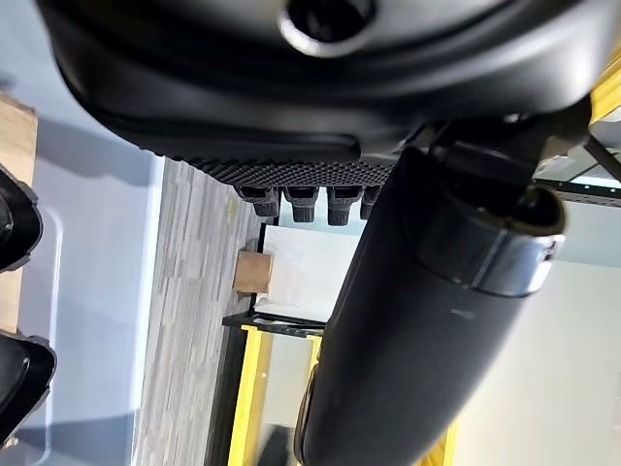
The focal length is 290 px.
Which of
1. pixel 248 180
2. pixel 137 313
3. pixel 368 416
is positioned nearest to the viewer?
pixel 368 416

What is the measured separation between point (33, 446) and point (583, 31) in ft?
1.50

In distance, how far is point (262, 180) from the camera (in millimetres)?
103

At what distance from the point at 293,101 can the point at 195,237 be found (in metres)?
1.34

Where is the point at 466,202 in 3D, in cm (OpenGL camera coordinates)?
(2.5, 0.8, -5.1)

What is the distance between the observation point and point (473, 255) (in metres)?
0.05

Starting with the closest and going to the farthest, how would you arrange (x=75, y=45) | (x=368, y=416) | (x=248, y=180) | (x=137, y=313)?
(x=75, y=45) < (x=368, y=416) < (x=248, y=180) < (x=137, y=313)

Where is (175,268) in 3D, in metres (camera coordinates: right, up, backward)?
(-0.586, -0.086, -1.158)

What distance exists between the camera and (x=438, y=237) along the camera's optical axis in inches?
2.15

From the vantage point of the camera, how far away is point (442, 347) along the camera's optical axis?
0.06m

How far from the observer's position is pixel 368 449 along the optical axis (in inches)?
3.06

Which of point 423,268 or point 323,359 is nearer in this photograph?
point 423,268

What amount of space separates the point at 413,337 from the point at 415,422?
25 mm

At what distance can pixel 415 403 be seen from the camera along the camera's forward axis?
70 millimetres

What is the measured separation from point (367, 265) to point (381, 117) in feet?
0.10

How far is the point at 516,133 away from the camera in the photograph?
0.167ft

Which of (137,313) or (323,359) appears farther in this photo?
(137,313)

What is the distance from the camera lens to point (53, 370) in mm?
250

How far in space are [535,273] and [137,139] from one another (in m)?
0.08

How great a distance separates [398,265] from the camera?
0.06 meters

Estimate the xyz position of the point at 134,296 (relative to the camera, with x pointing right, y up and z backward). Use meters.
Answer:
(-0.193, -0.051, -0.300)

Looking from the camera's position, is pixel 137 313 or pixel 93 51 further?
pixel 137 313

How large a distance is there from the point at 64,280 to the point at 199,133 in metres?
0.33
